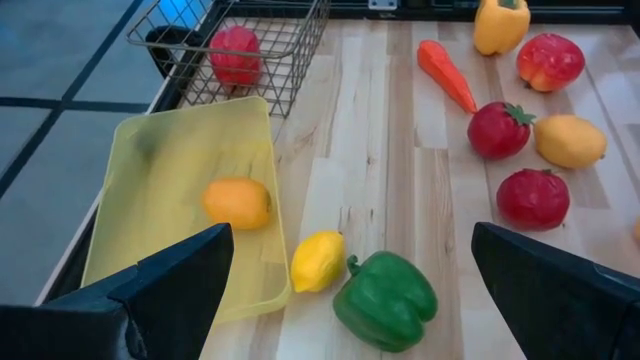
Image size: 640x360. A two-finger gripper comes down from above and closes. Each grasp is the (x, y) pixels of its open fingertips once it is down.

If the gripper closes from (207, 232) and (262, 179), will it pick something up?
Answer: Yes

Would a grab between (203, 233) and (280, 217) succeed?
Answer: No

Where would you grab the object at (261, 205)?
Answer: [[233, 242], [245, 176]]

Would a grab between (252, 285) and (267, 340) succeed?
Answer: Yes

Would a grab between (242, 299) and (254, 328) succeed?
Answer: Yes

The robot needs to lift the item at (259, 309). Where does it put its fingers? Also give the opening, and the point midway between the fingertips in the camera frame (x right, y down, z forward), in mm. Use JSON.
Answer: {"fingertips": [[253, 297], [262, 327]], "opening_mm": 30, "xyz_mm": [-62, 123, 309]}

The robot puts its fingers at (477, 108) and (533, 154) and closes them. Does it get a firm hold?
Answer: Yes

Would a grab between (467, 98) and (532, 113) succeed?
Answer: No

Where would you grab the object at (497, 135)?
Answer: [[462, 118], [533, 149]]

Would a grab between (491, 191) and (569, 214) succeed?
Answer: Yes

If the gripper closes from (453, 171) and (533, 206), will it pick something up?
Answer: No

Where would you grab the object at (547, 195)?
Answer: [[493, 177], [568, 232]]

